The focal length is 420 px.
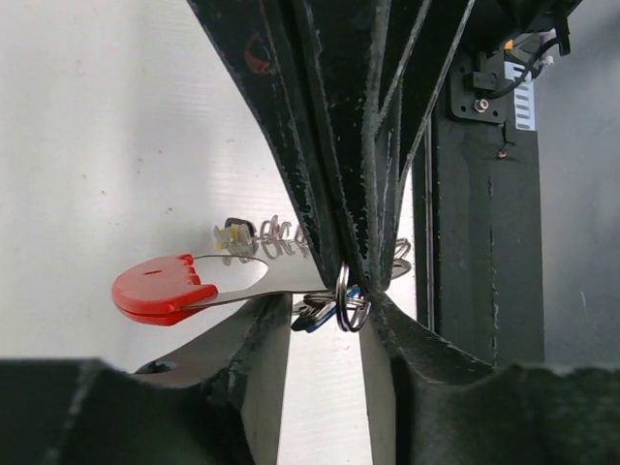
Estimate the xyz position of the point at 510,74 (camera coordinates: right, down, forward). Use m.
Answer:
(0.216, -0.171, 0.443)

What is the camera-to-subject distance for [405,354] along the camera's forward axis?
7.9 cm

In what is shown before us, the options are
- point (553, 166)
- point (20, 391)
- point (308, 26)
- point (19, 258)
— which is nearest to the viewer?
point (20, 391)

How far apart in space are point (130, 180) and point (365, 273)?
0.902ft

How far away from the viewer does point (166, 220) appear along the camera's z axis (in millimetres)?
326

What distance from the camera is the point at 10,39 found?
30.4cm

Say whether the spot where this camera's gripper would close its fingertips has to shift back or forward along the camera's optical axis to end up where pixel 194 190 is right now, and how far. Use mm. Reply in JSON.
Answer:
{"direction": "forward", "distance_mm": 185}

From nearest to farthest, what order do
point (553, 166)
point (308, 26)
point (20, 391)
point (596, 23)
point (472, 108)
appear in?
1. point (20, 391)
2. point (308, 26)
3. point (472, 108)
4. point (553, 166)
5. point (596, 23)

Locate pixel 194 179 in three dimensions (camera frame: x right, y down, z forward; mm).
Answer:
(-90, -41, 335)

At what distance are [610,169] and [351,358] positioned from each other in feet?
1.286

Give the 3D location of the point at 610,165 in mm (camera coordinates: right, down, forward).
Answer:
(360, -81, 484)

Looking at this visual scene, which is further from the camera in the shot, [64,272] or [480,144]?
[480,144]

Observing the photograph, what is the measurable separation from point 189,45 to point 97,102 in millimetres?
85

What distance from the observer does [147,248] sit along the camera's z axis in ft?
1.052

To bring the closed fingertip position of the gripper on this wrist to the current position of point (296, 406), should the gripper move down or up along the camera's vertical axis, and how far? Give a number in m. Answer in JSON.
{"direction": "down", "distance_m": 0.124}

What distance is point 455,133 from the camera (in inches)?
16.38

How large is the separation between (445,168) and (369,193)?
1.163 ft

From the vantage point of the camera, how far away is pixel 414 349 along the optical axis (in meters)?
0.082

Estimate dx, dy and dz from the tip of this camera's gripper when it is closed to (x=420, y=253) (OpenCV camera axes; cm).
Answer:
(10.2, 0.0, 25.0)

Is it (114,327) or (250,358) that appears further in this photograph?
(114,327)

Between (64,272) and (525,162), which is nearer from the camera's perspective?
(64,272)

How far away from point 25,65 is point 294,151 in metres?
0.318

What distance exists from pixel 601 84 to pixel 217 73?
0.452 m

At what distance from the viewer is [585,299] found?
17.95 inches

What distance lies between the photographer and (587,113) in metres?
0.478

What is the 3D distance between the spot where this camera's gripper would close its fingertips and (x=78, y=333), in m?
0.235

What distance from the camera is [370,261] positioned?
9.2 centimetres
